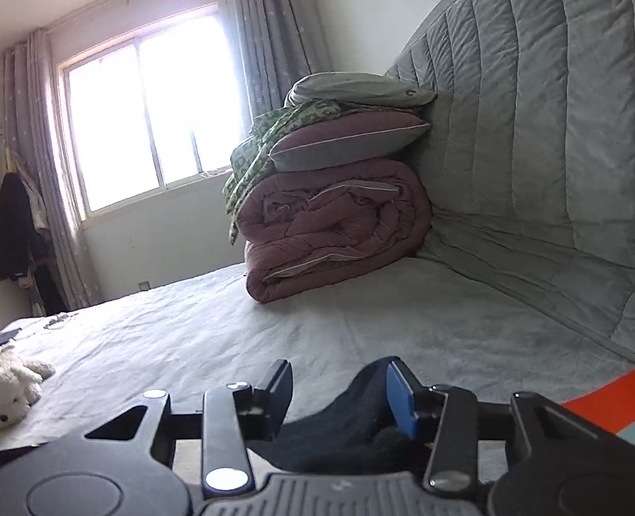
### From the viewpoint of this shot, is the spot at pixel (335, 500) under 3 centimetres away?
no

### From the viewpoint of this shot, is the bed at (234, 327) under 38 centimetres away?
no

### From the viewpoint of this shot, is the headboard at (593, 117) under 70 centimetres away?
yes

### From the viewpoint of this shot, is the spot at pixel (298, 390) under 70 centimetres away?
yes

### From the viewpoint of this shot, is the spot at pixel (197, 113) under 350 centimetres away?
yes

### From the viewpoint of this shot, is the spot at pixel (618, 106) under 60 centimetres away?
yes

